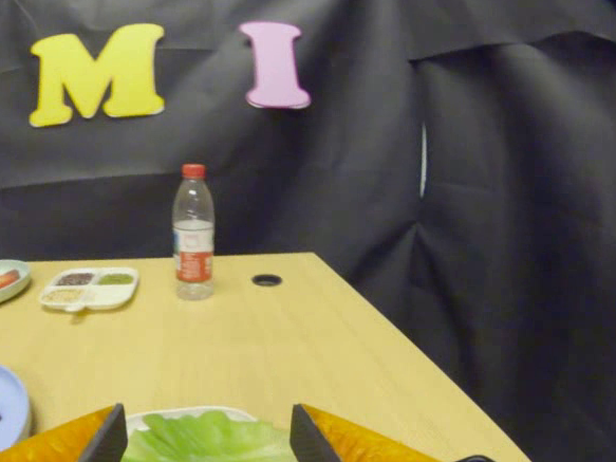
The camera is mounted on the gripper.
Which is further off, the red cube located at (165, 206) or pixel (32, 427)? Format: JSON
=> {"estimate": null}
